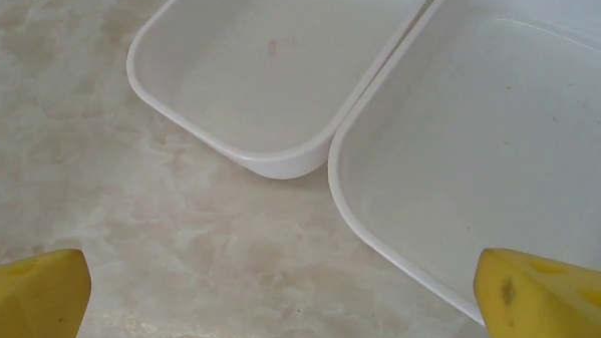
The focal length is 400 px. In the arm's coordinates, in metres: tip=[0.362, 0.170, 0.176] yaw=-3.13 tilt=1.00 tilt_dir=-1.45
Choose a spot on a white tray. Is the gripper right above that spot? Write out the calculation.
White tray: at (466, 151)
Where the gripper would land: (328, 321)
Error right in the image ≈ 0.100 m
Error up in the image ≈ 0.101 m
Image right, in the arm's axes = (cos(yaw), sin(yaw)) = (cos(-3.13), sin(-3.13)) = (-1.000, -0.012)
Image up, in the arm's axes = (-sin(yaw), cos(yaw)) = (0.012, -1.000)
Move = error right × image right + error up × image up = 0.100 × (-1.000, -0.012) + 0.101 × (0.012, -1.000) = (-0.099, -0.102) m
New position = tip + move = (0.362, 0.170) + (-0.099, -0.102) = (0.263, 0.068) m
Length of the move = √((-0.099)² + (-0.102)²) = 0.142 m
Lined up (within 0.02 m)? 0.142 ≥ 0.02, so no
